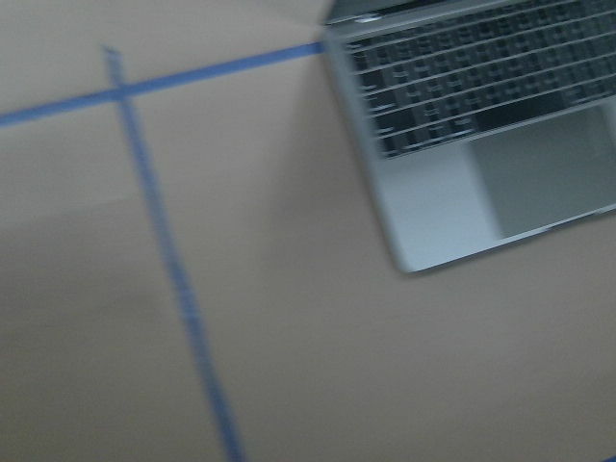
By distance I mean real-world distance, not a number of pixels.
Q: How far does the spot at <185, 20> sit from the spot at <411, 373>?
A: roughly 13.3 inches
Q: The spot at <64, 48> is how far from the camera?
A: roughly 13.7 inches
Q: If I'm looking through this camera, how far away is the spot at <477, 232>?
A: roughly 14.6 inches
Q: Please report the distance between the lens and the spot at <185, 20>.
A: roughly 14.3 inches
Q: Is the camera more than 9 inches away from the spot at <548, 348>?
A: yep
